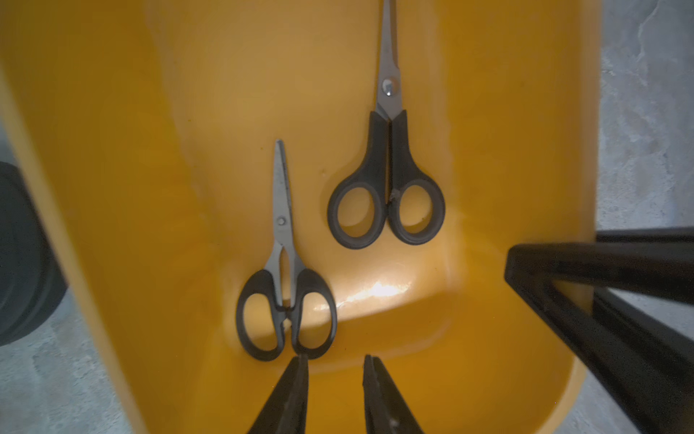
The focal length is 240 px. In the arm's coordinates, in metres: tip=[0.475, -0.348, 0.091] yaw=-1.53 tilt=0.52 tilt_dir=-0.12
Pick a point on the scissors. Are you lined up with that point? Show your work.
Scissors: at (264, 284)
Where the gripper would land: (332, 313)
Offset right in the picture ≈ -0.041 m
Offset up in the picture ≈ 0.019 m
Picture right, in the arm's axes = (cos(yaw), sin(yaw)) = (cos(-1.53), sin(-1.53)) = (0.041, -0.999)
Picture up, in the arm's axes = (-sin(yaw), cos(yaw)) = (0.999, 0.041)
Move = offset right × picture right + offset up × picture up = -0.041 × (0.041, -0.999) + 0.019 × (0.999, 0.041) = (0.017, 0.042) m
Target = tip + move = (0.475, -0.348) + (0.017, 0.042) = (0.492, -0.306) m
Length of the move = √(0.017² + 0.042²) = 0.045 m
Lined up (within 0.02 m)? 0.045 ≥ 0.02, so no
